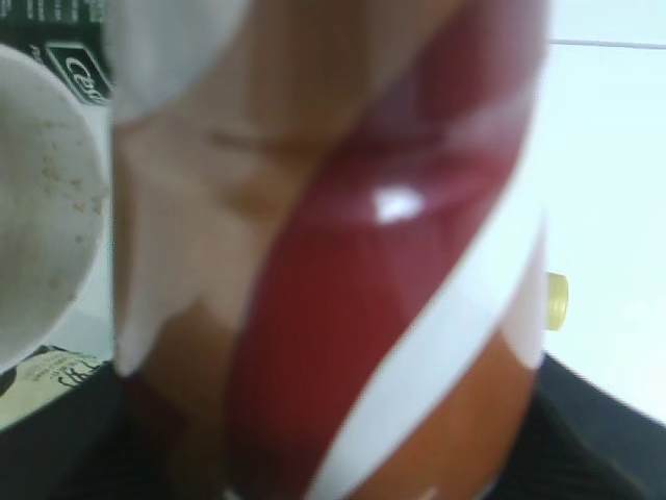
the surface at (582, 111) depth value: 330 millimeters.
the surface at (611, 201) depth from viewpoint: 334 millimeters.
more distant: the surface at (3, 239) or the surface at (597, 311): The surface at (597, 311).
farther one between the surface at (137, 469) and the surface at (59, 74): The surface at (59, 74).
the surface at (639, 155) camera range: 330 millimeters.
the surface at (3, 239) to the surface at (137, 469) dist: 113 millimeters.
